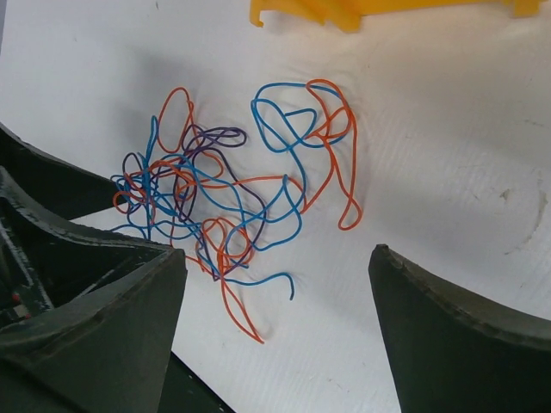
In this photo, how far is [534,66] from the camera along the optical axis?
0.175 meters

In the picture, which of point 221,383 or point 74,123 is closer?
point 221,383

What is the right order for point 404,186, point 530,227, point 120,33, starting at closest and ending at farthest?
point 530,227 < point 404,186 < point 120,33

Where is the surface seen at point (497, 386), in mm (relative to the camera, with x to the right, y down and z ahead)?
(39, 31, 63)

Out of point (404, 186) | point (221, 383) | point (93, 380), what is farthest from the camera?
point (221, 383)

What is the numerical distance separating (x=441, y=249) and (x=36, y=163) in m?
0.265

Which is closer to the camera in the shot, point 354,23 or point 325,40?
point 354,23

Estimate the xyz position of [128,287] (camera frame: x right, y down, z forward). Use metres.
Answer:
(-0.039, 0.022, 0.100)

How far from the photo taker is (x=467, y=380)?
0.073m

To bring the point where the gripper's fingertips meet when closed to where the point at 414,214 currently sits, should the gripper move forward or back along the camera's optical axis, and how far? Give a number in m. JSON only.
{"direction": "forward", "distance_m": 0.060}

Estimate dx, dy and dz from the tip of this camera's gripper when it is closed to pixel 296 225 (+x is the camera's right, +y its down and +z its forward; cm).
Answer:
(1.3, -0.6, 10.4)

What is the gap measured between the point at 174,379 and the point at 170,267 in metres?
0.247

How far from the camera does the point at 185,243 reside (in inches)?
12.35

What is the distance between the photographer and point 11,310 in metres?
0.202

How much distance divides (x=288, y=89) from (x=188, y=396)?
26.7cm

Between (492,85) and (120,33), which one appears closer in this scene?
(492,85)

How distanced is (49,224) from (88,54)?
28.0cm

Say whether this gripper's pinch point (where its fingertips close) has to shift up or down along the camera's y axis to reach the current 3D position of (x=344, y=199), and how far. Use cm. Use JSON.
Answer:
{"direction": "up", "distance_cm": 2.4}

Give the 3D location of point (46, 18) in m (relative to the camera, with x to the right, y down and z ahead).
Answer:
(-0.259, -0.212, 0.421)

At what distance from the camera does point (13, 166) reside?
0.247 m

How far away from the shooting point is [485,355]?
0.067m

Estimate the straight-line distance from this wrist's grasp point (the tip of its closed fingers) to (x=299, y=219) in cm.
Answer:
10.4

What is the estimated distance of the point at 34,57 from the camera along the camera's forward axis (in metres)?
0.441

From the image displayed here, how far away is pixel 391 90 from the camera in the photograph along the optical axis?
0.700ft

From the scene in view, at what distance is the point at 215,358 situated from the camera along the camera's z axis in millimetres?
302

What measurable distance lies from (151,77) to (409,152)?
235mm

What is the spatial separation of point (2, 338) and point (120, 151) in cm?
32.2
